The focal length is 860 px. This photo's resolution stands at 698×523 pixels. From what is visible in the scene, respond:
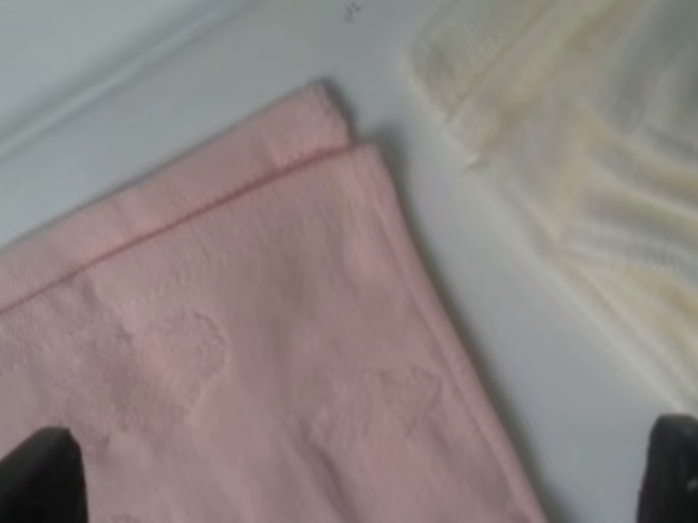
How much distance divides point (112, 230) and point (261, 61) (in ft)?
0.178

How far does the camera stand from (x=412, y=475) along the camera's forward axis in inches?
9.36

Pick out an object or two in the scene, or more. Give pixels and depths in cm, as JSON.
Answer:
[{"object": "cream towel", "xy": [618, 174], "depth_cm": 22.6}, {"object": "pink towel", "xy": [224, 371], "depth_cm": 21.9}]

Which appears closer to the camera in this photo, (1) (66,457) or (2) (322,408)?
(1) (66,457)

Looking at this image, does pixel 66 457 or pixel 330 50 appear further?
pixel 330 50

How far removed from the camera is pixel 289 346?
0.221 meters

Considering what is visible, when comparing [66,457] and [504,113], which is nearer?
[66,457]

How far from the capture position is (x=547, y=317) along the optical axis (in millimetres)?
233

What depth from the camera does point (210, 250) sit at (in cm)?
21.0

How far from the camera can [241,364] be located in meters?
0.219

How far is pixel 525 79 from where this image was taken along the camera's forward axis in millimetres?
213

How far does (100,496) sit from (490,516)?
0.351ft

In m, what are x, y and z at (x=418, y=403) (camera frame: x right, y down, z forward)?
(0.019, 0.038, 0.232)

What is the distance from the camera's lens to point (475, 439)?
9.40 inches

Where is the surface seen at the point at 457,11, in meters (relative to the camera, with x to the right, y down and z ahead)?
(0.026, -0.060, 0.206)

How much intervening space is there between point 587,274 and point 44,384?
14.2 cm

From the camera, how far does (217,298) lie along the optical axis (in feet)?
0.700

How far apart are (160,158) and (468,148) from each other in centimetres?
7.6
